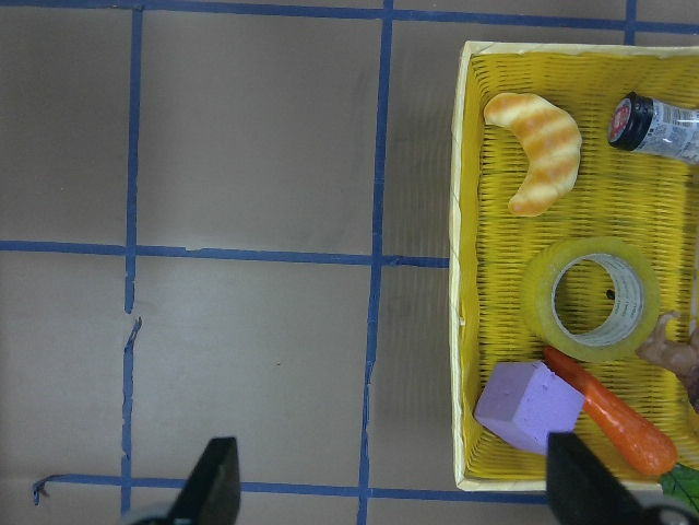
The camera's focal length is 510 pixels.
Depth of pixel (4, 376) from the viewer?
0.512 meters
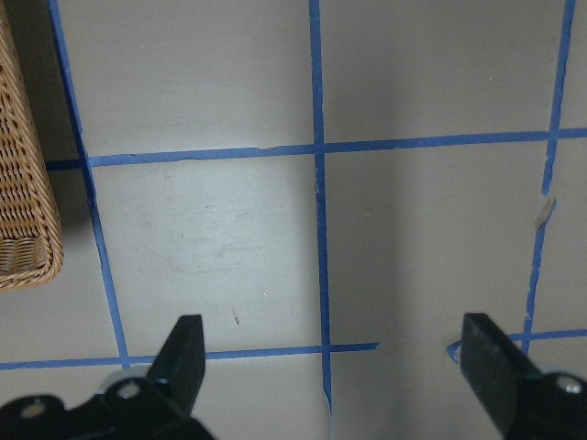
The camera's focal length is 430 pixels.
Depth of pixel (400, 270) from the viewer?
0.482 meters
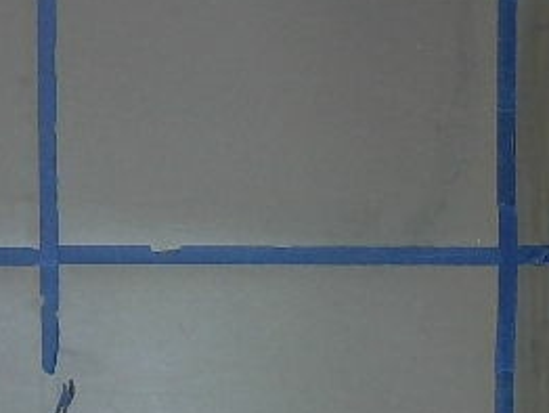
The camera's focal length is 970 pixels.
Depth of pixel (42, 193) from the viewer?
0.542 meters
